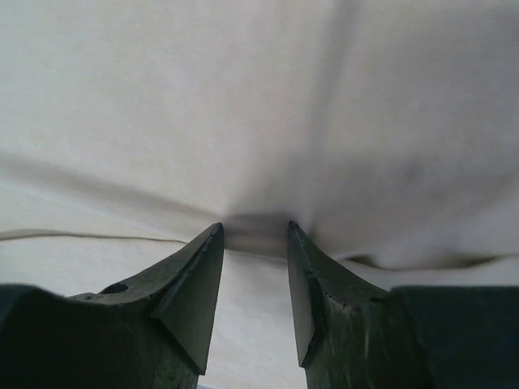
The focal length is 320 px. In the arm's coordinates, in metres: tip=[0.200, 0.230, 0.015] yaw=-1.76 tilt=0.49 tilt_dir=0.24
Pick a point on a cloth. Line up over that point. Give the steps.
Cloth: at (355, 119)
Where the gripper would land: (257, 226)
Offset right in the image ≈ 0.040 m
Offset up in the image ≈ 0.052 m
Image right, in the arm's axes = (cos(yaw), sin(yaw)) = (cos(-1.76), sin(-1.76)) = (-0.188, -0.982)
Image up, in the arm's axes = (-sin(yaw), cos(yaw)) = (0.982, -0.188)
Move = offset right × image right + offset up × image up = 0.040 × (-0.188, -0.982) + 0.052 × (0.982, -0.188) = (0.044, -0.049) m
Goal = tip + move = (0.200, 0.230) + (0.044, -0.049) = (0.244, 0.181) m
Length of the move = √(0.044² + (-0.049)²) = 0.066 m
Lined up to begin with (within 0.02 m)? 0.066 ≥ 0.02, so no
